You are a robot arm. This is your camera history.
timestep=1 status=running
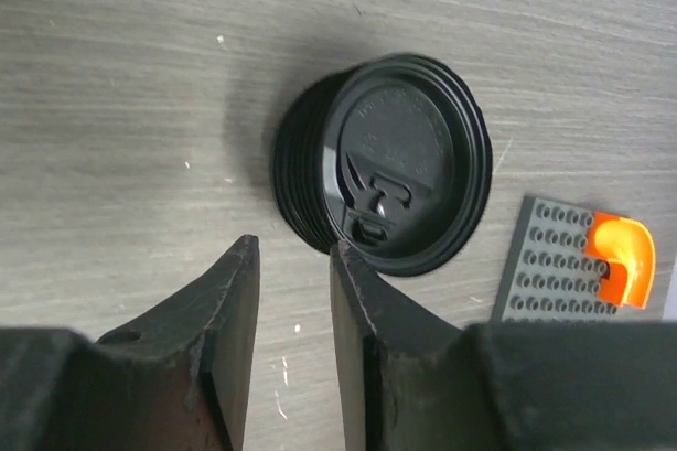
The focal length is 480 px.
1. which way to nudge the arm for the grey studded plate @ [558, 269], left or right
Right.
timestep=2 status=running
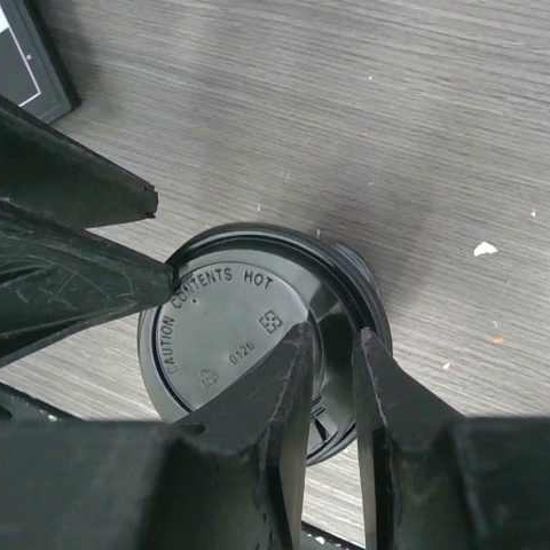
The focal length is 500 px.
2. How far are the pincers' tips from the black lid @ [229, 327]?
About 0.035 m.
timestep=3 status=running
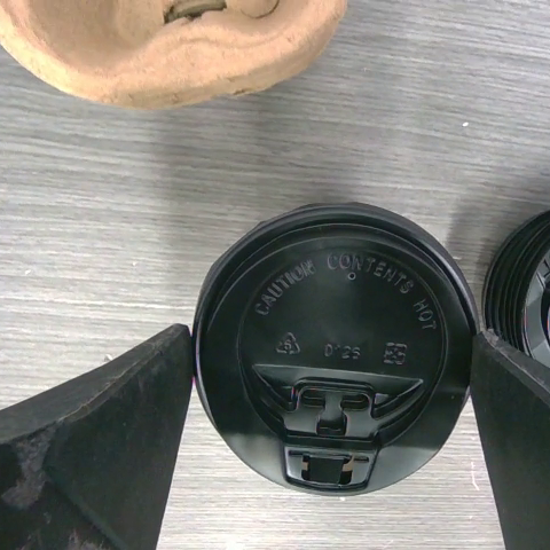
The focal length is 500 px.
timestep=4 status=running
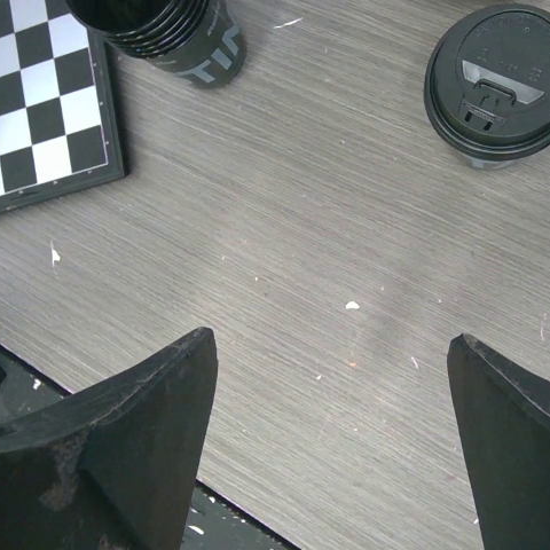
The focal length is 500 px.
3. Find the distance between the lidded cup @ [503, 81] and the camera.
About 0.277 m.
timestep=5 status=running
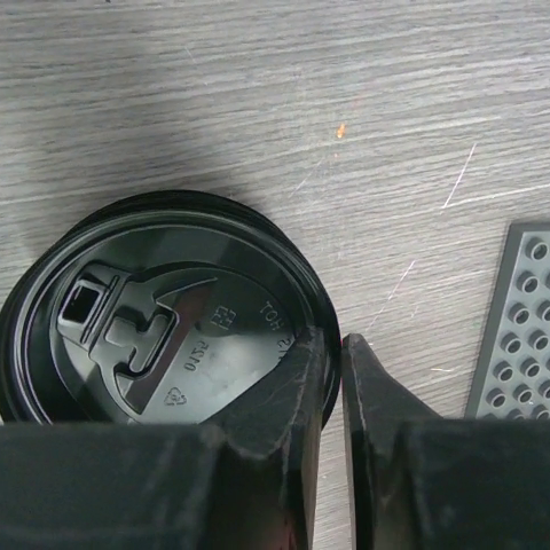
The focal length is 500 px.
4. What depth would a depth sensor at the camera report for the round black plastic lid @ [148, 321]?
About 0.139 m.
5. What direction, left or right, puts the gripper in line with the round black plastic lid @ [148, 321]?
Left.
